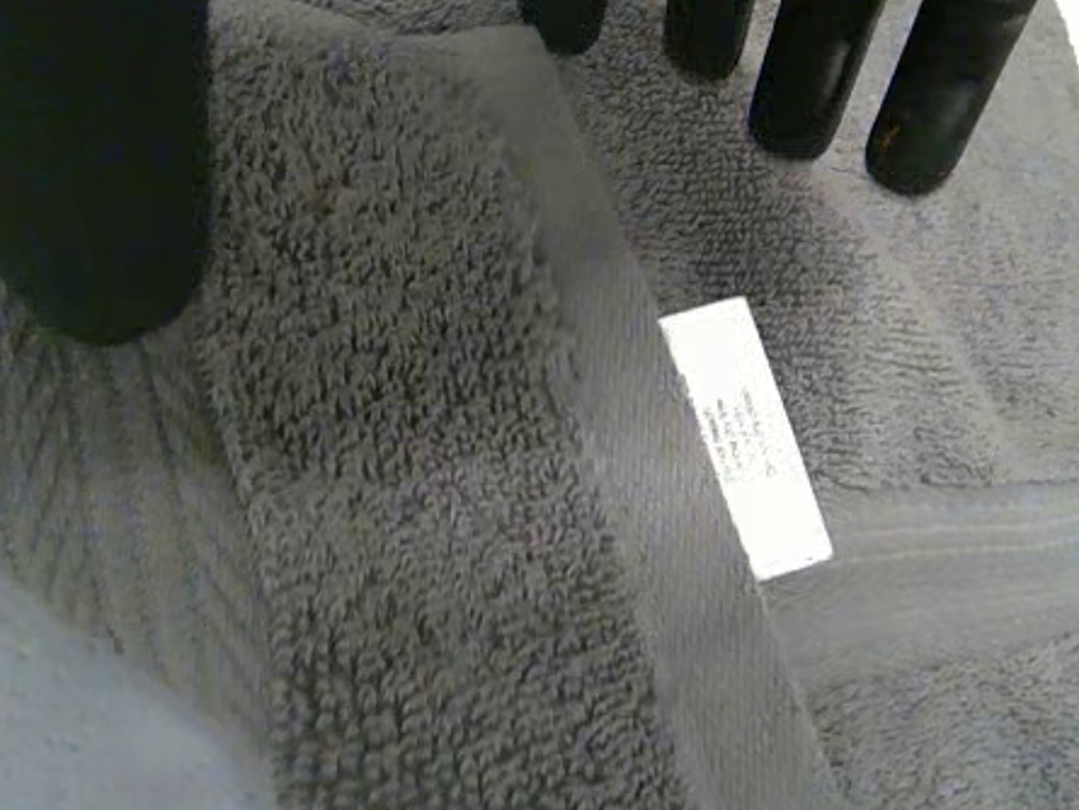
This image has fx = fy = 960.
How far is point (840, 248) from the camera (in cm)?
20.7
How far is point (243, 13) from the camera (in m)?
0.14
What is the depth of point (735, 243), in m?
0.19
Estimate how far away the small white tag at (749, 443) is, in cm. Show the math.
True size ~ 5.0 cm
Endpoints: (703, 310), (793, 568)
Size in pixels = sqrt((793 - 703)**2 + (568 - 310)**2) = 273 px
Depth = focal length * true size / size in pixels = 960 * 5.0 / 273 = 17.6 cm
